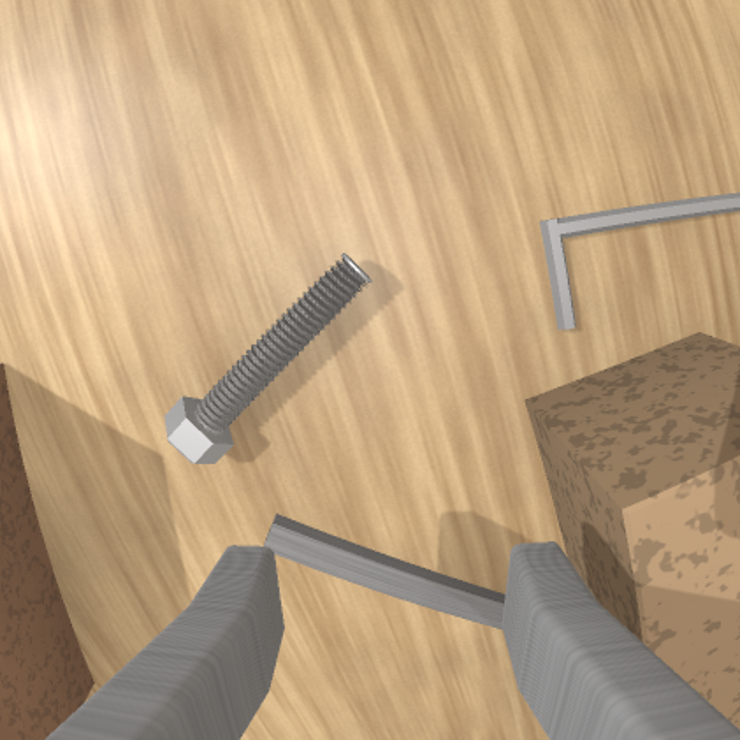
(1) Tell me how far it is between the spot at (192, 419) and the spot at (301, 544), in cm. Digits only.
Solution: 4.6
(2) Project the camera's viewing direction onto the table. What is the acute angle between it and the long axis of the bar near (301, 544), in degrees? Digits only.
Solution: 65
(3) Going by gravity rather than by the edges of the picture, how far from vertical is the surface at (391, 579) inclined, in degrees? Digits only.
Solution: 89
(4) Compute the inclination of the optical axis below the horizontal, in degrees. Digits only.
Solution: 76
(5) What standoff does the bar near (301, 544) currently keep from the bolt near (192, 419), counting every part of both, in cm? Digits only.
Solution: 2.3
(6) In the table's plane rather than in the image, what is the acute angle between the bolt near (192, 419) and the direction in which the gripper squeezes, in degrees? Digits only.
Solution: 43
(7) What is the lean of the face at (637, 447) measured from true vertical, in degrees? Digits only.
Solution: 0
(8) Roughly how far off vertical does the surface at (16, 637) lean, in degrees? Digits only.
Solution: 0
